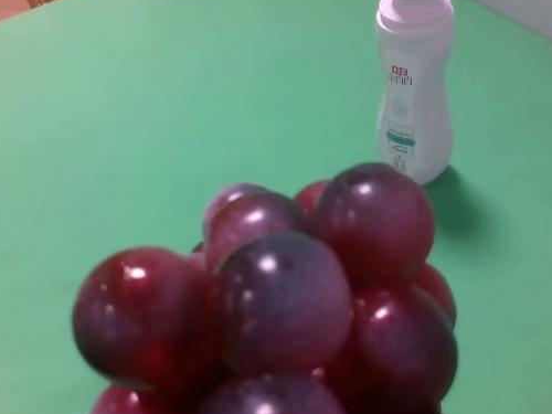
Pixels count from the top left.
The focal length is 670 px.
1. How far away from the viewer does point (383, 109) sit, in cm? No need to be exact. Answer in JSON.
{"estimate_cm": 39}
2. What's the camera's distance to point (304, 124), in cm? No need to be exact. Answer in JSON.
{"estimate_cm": 49}
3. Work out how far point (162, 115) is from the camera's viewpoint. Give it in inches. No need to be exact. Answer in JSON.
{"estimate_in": 20}
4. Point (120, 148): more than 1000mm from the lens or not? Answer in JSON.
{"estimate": false}
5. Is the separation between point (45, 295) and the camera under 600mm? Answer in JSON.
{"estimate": true}
